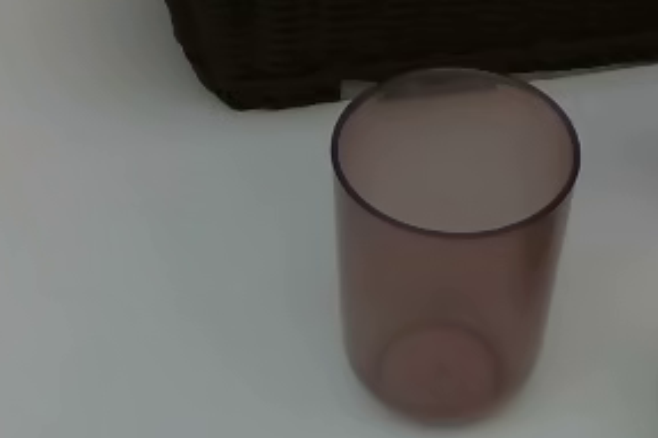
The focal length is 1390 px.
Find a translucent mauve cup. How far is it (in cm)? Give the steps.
Position in the image: (455, 163)
Opposite edges: (455, 69), (455, 423)
Size in the image = 423 - 69 = 354 px
Physical size ≈ 11.5 cm
Distance from the camera = focal length * physical size / size in the image = 1390 * 11.5 / 354 = 45.2 cm
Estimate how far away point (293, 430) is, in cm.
46.5
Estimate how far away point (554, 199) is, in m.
0.394
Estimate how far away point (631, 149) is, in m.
0.553
